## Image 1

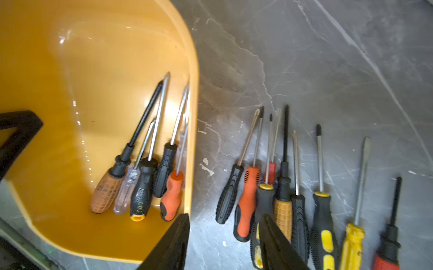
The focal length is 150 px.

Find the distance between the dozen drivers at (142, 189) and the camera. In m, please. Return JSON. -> {"answer_m": 0.188}
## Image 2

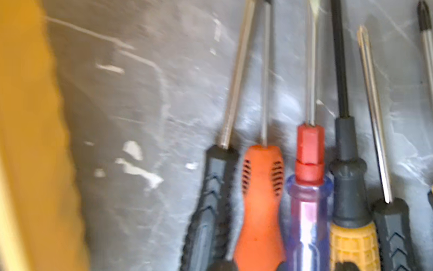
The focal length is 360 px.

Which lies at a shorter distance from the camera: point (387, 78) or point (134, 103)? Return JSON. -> {"answer": "point (387, 78)"}
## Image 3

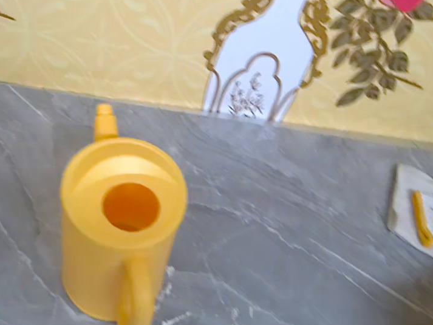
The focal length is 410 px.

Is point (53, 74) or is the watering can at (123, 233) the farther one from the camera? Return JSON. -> {"answer": "point (53, 74)"}
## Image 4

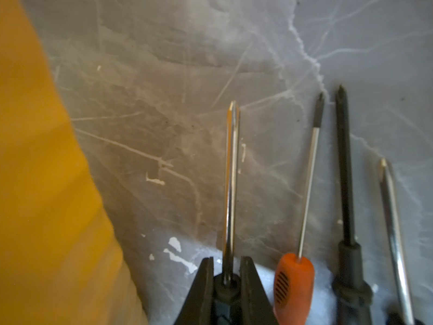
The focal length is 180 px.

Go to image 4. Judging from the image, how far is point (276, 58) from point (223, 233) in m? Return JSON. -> {"answer_m": 0.084}
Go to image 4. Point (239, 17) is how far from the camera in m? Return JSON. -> {"answer_m": 0.084}
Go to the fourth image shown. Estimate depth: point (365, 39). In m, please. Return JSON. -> {"answer_m": 0.073}
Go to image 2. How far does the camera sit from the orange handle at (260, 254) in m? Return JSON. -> {"answer_m": 0.163}
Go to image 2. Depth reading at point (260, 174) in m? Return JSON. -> {"answer_m": 0.160}
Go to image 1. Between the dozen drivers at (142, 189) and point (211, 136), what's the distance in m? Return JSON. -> {"answer_m": 0.107}
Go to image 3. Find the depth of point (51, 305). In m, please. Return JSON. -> {"answer_m": 0.337}
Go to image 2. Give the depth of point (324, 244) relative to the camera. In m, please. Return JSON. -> {"answer_m": 0.161}
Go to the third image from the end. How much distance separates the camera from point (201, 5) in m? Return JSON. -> {"answer_m": 0.165}
